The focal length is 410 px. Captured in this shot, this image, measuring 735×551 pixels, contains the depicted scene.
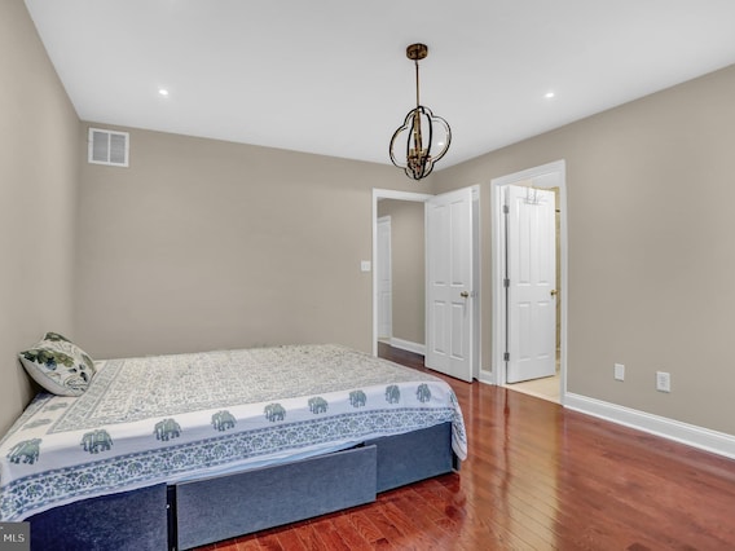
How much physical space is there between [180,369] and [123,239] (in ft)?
5.06

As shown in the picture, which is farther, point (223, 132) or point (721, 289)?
point (223, 132)

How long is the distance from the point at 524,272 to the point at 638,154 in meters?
1.69

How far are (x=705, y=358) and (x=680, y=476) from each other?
87 cm

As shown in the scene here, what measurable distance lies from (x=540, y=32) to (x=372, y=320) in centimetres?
321

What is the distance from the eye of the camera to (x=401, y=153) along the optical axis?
14.9ft

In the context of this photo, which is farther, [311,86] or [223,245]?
[223,245]

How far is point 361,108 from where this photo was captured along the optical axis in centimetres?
331

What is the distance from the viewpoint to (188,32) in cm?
227

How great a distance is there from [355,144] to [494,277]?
205 centimetres

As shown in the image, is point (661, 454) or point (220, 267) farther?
point (220, 267)

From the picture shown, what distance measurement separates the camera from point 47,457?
1510 mm

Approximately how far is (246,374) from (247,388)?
0.37 m

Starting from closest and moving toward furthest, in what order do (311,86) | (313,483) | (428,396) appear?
(313,483), (428,396), (311,86)

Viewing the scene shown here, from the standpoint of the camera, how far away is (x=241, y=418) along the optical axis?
189cm

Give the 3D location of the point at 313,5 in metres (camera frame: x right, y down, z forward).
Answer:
(-0.27, -1.37, 2.06)

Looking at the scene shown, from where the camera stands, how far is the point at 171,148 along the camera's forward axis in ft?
12.4

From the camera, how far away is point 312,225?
4451 millimetres

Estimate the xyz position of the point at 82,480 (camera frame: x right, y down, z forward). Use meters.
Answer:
(-1.12, 0.80, 1.56)

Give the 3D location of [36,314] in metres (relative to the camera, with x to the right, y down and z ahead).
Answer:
(-1.93, 0.23, 2.31)

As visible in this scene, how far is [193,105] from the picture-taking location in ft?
10.5

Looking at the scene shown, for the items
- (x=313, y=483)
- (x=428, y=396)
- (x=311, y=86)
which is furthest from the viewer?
(x=311, y=86)

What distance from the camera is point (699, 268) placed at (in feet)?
9.49
